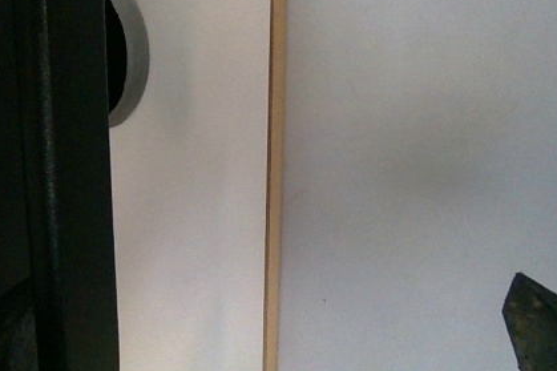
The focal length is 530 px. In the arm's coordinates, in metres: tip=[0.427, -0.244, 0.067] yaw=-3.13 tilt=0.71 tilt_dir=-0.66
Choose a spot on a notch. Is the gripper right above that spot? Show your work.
Notch: at (128, 53)
Spot straight below the gripper: (432, 222)
Error right in the picture: about -0.058 m
Error up in the picture: about 0.053 m
Picture right, in the arm's axes = (cos(yaw), sin(yaw)) = (cos(-3.13), sin(-3.13)) = (-1.000, -0.012)
Picture up, in the arm's axes = (-sin(yaw), cos(yaw)) = (0.012, -1.000)
Move = error right * picture right + error up * picture up = -0.058 * (-1.000, -0.012) + 0.053 * (0.012, -1.000) = (0.059, -0.052) m
Goal = tip + move = (0.427, -0.244) + (0.059, -0.052) = (0.486, -0.296) m
Distance to move = sqrt(0.059^2 + (-0.052)^2) = 0.079 m
Lined up (within 0.02 m)? 0.079 >= 0.02, so no
